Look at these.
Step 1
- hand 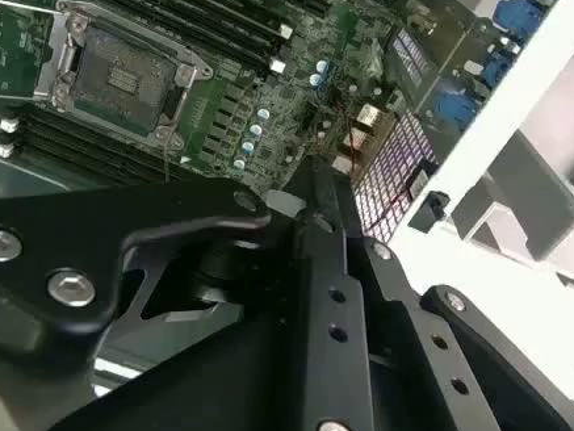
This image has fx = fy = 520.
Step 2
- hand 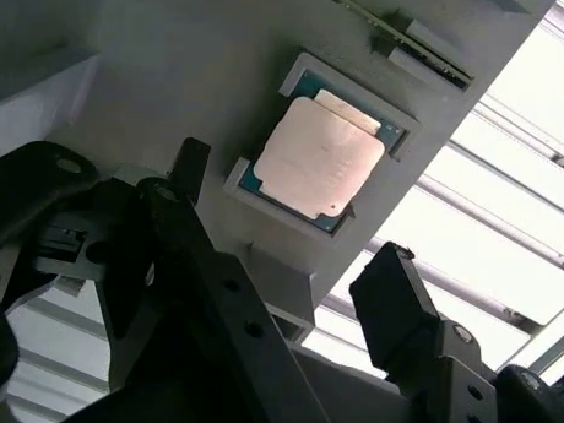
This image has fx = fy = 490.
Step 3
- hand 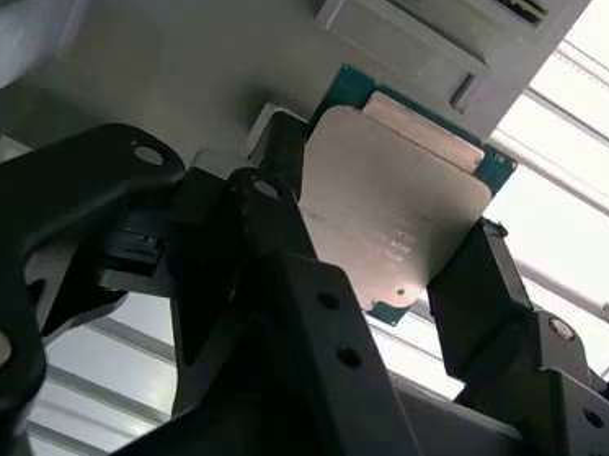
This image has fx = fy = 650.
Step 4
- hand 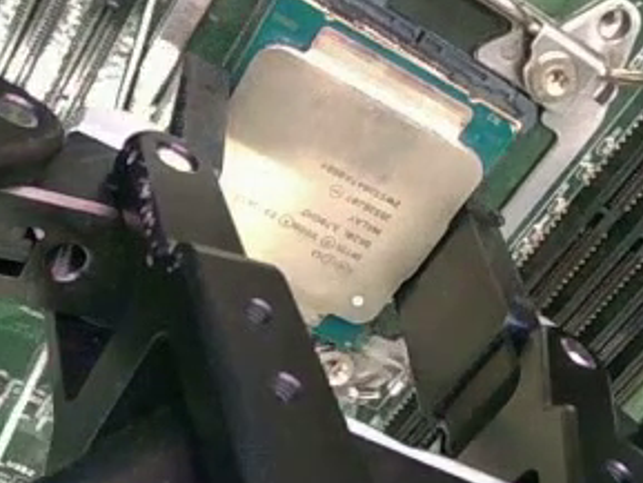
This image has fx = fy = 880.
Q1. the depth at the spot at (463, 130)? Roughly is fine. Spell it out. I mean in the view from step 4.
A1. Fifteen centimetres.

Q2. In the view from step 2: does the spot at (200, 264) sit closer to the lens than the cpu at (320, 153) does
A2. Yes.

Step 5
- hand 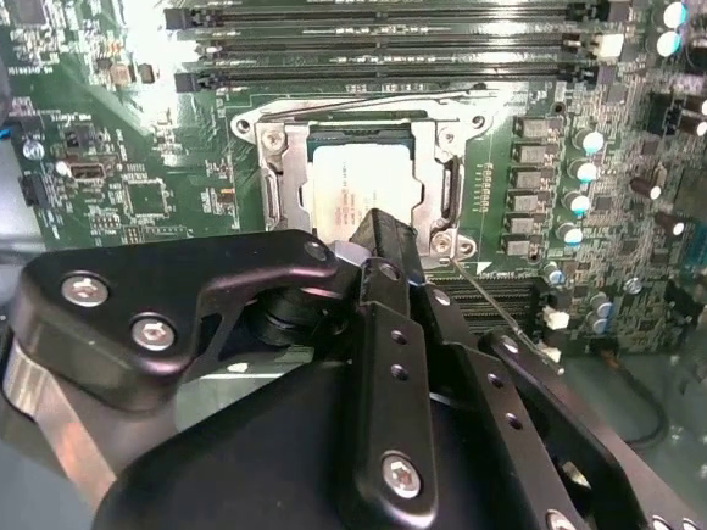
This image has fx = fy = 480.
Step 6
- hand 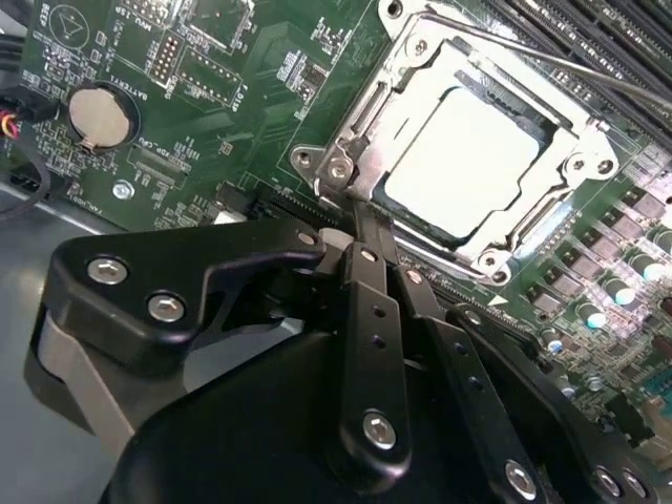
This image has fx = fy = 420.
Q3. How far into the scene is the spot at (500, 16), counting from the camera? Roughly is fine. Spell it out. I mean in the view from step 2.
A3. Nineteen centimetres.

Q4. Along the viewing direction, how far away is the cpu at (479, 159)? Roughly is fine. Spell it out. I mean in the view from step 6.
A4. Fourteen centimetres.

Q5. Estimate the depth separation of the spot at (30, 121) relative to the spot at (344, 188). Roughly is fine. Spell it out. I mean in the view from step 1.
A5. Twenty centimetres.

